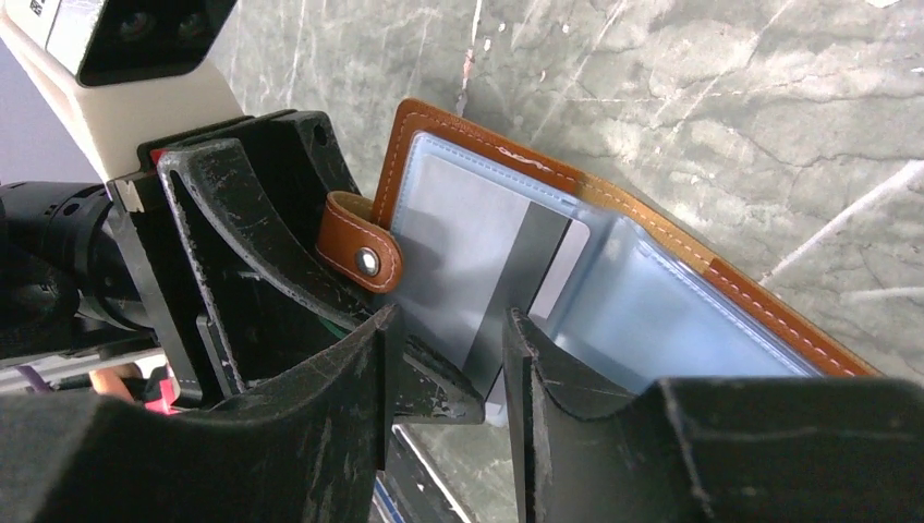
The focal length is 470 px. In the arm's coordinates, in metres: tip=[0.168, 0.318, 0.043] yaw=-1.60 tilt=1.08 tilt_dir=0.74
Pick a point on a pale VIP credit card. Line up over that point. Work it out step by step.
Pale VIP credit card: pixel (491, 250)
Going straight down, the gripper lands at: (530, 300)
Gap right in the picture ≈ 0.008 m (measured parallel to the ground, though from here the point appears left of the landing spot)
Gap up in the picture ≈ 0.022 m
Picture right, in the arm's axes = (cos(yaw), sin(yaw)) = (cos(-1.60), sin(-1.60)) = (-0.029, -1.000)
Picture up, in the arm's axes = (-sin(yaw), cos(yaw)) = (1.000, -0.029)
Move = gap right · picture right + gap up · picture up = 0.008 · (-0.029, -1.000) + 0.022 · (1.000, -0.029) = (0.022, -0.009) m
Target = tip + move = (0.168, 0.318) + (0.022, -0.009) = (0.190, 0.309) m
Distance to move = √(0.022² + (-0.009)²) = 0.024 m
Lined up before the move (within 0.02 m)? 0.024 ≥ 0.02, so no
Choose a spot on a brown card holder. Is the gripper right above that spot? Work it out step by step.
Brown card holder: pixel (357, 218)
Going straight down, the gripper lands at: (530, 300)
Gap right in the picture ≈ -0.022 m
Gap up in the picture ≈ 0.031 m
Picture right, in the arm's axes = (cos(yaw), sin(yaw)) = (cos(-1.60), sin(-1.60)) = (-0.029, -1.000)
Picture up, in the arm's axes = (-sin(yaw), cos(yaw)) = (1.000, -0.029)
Move = gap right · picture right + gap up · picture up = -0.022 · (-0.029, -1.000) + 0.031 · (1.000, -0.029) = (0.032, 0.021) m
Target = tip + move = (0.168, 0.318) + (0.032, 0.021) = (0.200, 0.339) m
Distance to move = √(0.032² + 0.021²) = 0.038 m
Lined up (within 0.02 m)? 0.038 ≥ 0.02, so no
